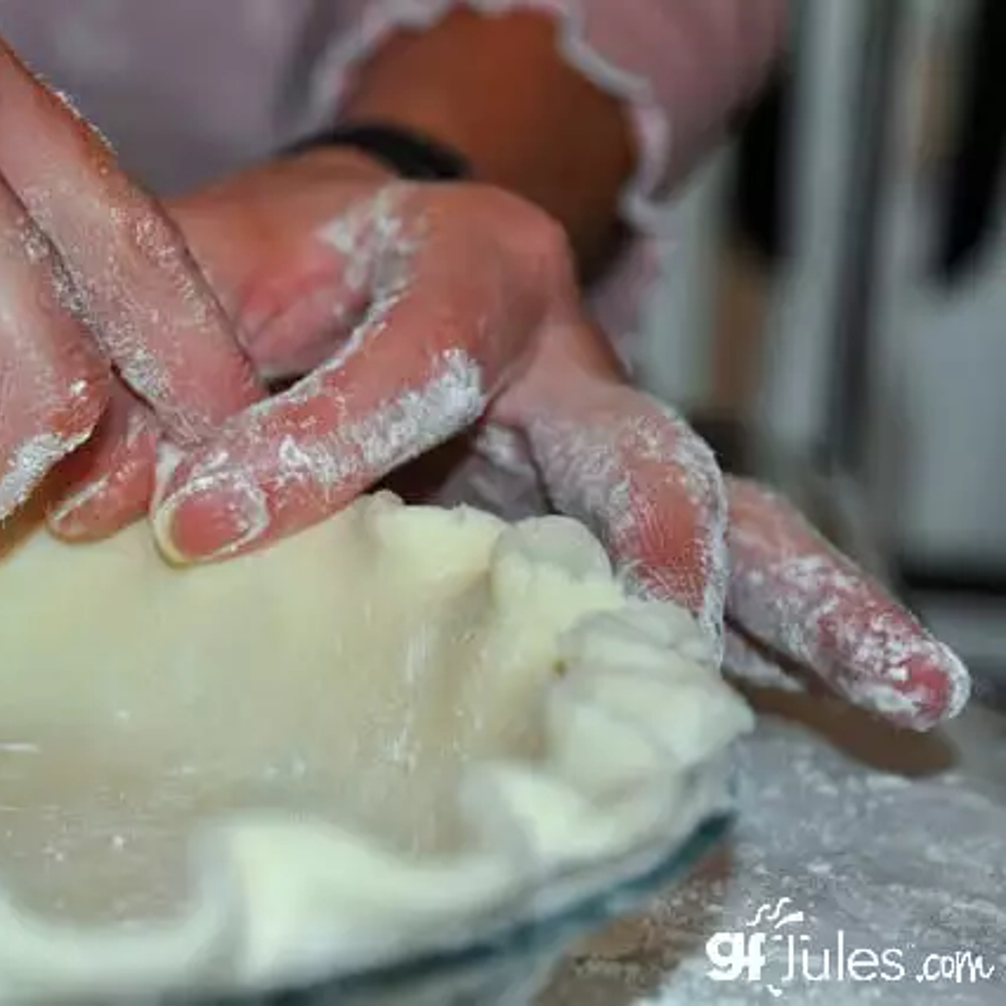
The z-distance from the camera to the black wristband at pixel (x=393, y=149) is 518 mm.
